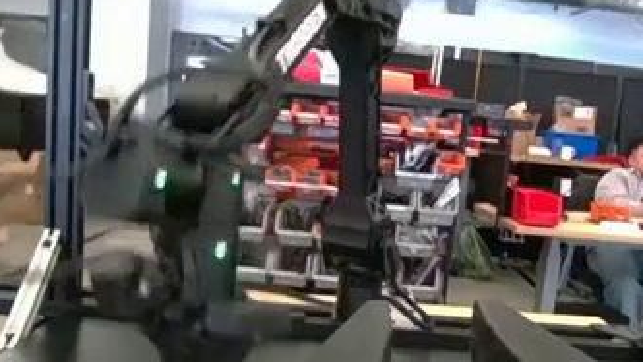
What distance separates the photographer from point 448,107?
249.1 centimetres

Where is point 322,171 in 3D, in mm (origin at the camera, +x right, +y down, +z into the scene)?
(9, -35, 2437)

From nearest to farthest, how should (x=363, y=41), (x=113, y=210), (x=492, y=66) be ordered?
(x=113, y=210) < (x=363, y=41) < (x=492, y=66)

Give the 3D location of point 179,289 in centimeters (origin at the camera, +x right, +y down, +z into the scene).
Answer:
(-10.8, 8.3, 48.1)

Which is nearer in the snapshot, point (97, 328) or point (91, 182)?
point (91, 182)

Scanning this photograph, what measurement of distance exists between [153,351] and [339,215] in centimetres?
26.0

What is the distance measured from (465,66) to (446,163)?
2548mm

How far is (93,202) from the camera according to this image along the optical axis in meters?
0.452

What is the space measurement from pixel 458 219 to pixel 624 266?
81.1 cm

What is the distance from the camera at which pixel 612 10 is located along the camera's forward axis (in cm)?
467.7

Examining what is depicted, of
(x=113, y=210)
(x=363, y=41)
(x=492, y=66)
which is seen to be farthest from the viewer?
(x=492, y=66)

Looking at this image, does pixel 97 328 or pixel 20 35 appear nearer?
pixel 97 328

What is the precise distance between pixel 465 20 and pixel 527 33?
19.02 inches

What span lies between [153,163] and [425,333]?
0.453m

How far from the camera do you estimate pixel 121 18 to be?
16.698 ft

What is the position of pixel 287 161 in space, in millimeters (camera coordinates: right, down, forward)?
(-126, -72, 2448)

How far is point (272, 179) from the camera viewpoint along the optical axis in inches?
96.40

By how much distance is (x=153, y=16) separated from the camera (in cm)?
511.1

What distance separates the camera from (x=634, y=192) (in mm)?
2674

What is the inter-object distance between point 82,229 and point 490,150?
2.111 m

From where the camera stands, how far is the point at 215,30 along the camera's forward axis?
5.131m

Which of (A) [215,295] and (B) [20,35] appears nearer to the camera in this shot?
(A) [215,295]

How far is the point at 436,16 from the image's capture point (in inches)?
188.74
